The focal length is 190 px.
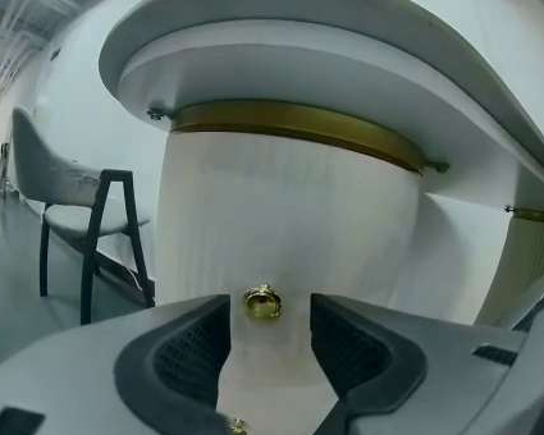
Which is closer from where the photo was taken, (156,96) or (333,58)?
(333,58)

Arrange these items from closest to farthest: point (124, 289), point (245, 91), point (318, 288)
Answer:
point (245, 91) < point (318, 288) < point (124, 289)

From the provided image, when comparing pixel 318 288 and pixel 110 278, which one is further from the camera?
pixel 110 278

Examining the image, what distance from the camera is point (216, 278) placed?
146 millimetres

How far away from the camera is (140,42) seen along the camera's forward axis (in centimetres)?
8.5

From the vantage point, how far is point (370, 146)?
0.435ft

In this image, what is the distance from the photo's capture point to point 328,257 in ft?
0.454

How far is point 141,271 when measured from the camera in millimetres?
763

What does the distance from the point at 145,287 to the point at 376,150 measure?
103.7cm

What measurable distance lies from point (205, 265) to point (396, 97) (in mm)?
176

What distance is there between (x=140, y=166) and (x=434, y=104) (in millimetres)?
1103

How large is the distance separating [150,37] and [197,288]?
7.36 inches

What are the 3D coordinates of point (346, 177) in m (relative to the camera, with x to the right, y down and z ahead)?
(0.054, -0.029, 0.134)

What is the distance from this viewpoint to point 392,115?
0.119 metres

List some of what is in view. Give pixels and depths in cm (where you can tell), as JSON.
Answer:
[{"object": "small brass knob", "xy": [263, 305], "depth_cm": 13.5}, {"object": "black-legged chair", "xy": [90, 223]}, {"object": "brass band", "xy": [301, 127]}]

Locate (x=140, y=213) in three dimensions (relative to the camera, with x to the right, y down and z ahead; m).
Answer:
(-0.639, -0.012, 0.839)

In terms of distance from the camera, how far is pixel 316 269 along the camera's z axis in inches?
5.46

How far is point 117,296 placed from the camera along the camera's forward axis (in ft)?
2.849
